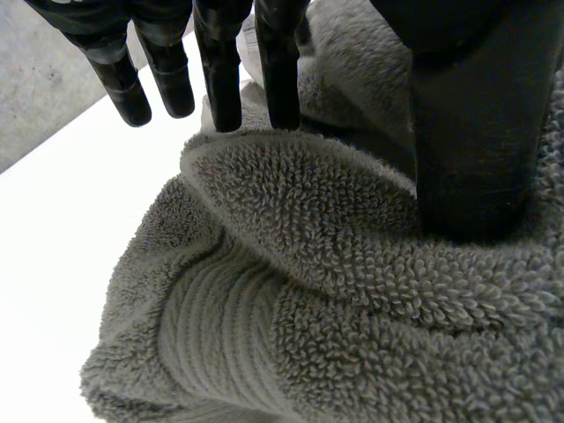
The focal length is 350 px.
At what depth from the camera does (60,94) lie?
24.98 inches

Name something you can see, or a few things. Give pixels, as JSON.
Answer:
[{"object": "towel", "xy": [309, 291]}, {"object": "table", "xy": [53, 239]}]

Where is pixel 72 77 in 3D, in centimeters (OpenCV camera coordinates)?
(-39.9, -26.1, 65.1)

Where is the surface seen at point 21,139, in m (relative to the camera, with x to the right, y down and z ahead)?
(-0.445, -0.128, 0.584)

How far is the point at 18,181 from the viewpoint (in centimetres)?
47.7

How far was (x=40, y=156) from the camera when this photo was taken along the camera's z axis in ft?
1.757

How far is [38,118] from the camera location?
0.605 metres

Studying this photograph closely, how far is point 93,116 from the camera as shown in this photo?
1.955 ft

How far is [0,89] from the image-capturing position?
559 millimetres

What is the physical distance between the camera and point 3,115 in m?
0.563

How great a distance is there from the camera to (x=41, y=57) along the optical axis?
1.993 ft
